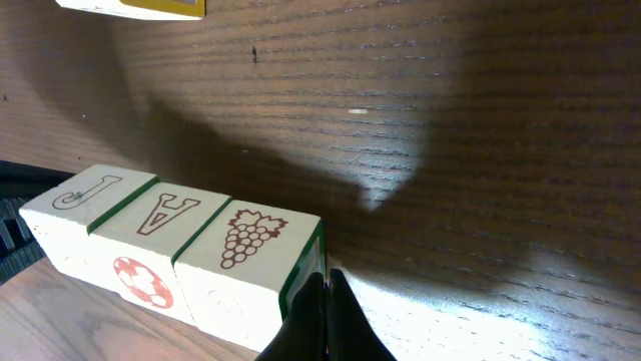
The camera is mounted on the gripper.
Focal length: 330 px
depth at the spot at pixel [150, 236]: 3.5 inches
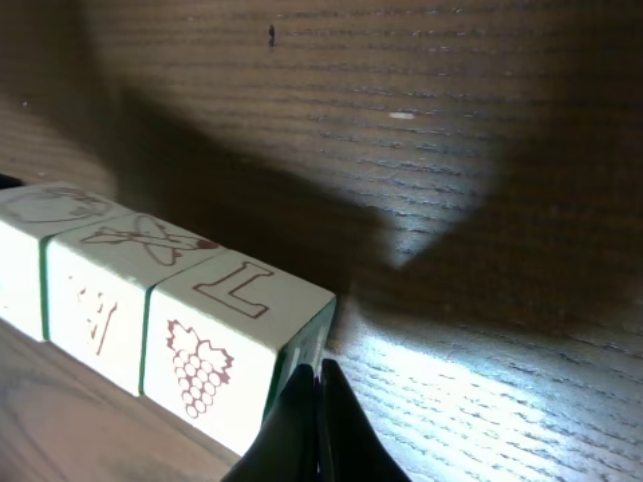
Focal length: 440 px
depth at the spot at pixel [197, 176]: 5.0 inches
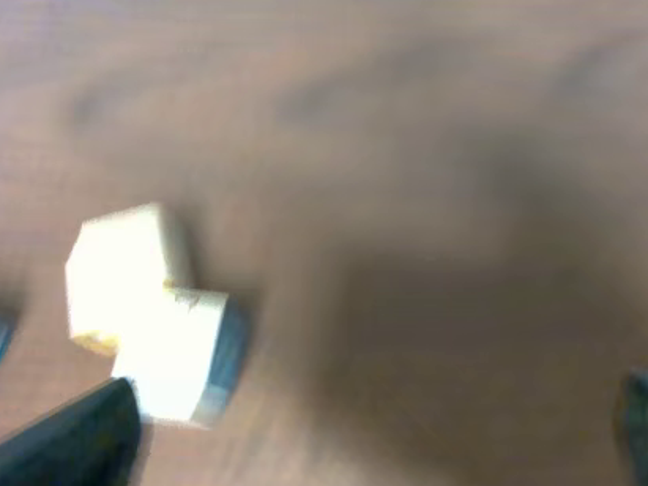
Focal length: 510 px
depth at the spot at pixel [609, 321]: 7.8 inches
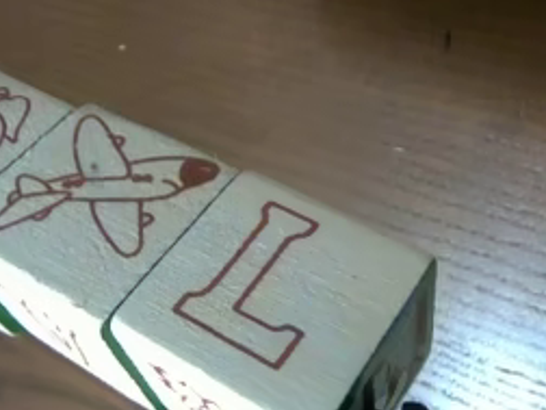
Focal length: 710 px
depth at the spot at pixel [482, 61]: 6.8 inches
